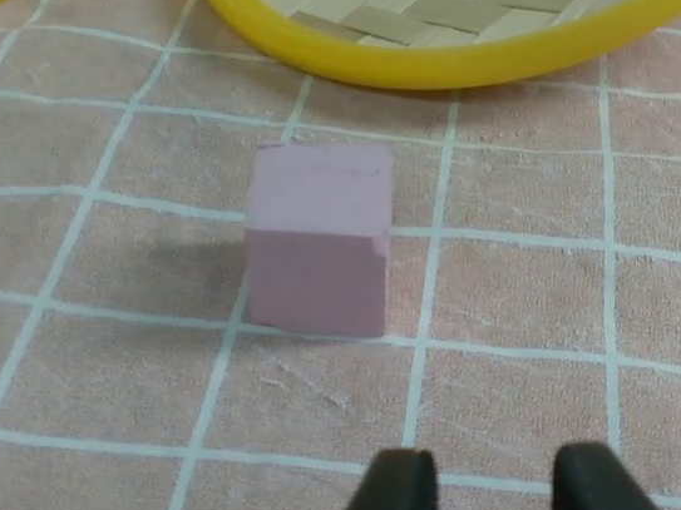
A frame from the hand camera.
The surface at <487, 256> and the surface at <87, 434> sit about 11.3cm from each other.
The real-world distance between the surface at <205, 476> and the surface at <228, 430> is approximately 1.4cm.
Relative to the camera, the surface at <487, 256> sits at a depth of 30.8cm.
From where the picture was taken, the surface at <462, 150> is about 34.1cm away.
Between the surface at <205, 476> and the surface at <356, 133>, the one that lies farther from the camera is the surface at <356, 133>.
The distance from the camera to the surface at <228, 430> is 26.8cm.
The surface at <351, 176> lies at roughly 27.9cm from the camera.
The distance from the camera to the surface at <87, 434> is 26.9cm.
